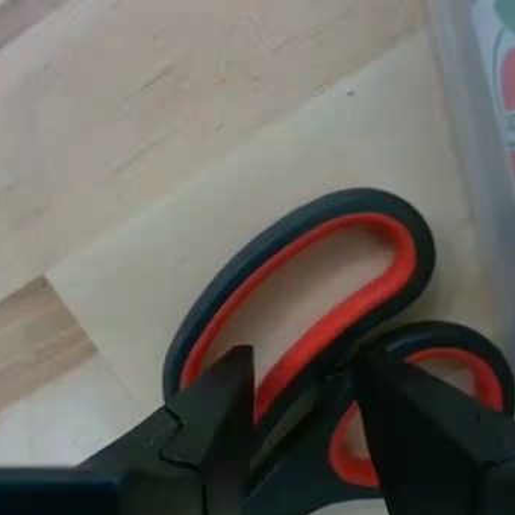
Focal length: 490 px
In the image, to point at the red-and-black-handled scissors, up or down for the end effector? Down, as the camera sees it.
